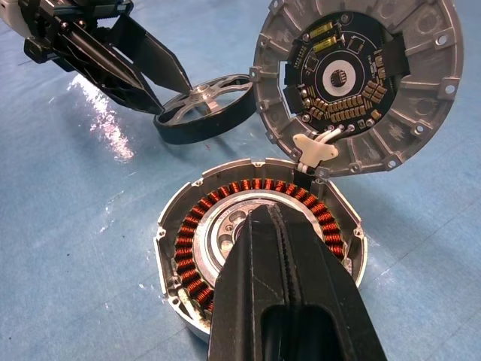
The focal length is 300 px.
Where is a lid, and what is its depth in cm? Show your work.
Location: (366, 71)
Edge pixels: (254, 88), (457, 88)
Size in pixels = 457 - 254 = 203 px
Physical size ≈ 9.1 cm
Depth = focal length × physical size / size in pixels = 300 × 9.1 / 203 = 13.4 cm
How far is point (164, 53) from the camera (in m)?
0.229
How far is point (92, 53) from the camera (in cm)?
18.0
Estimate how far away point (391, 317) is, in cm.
14.0
